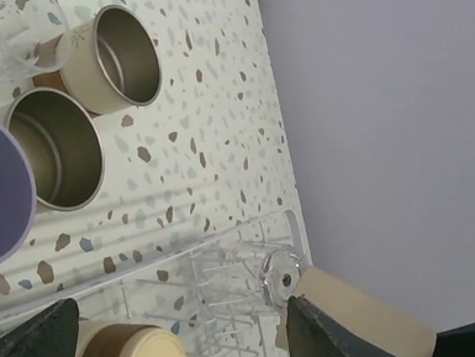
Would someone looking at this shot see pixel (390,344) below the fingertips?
Yes.

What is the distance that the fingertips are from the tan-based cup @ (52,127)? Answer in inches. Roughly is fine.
It's 9 inches.

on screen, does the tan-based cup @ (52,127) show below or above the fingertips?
The tan-based cup @ (52,127) appears above the fingertips in the picture.

